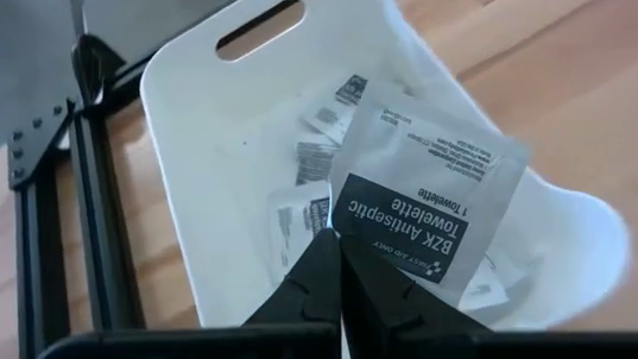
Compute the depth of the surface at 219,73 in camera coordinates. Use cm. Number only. 21.3
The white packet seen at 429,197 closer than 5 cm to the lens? No.
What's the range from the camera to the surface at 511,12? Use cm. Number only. 24.4
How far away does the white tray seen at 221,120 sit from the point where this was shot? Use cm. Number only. 23.6
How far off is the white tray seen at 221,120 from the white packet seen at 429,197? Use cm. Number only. 16.4
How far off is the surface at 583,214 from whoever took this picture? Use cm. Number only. 12.7
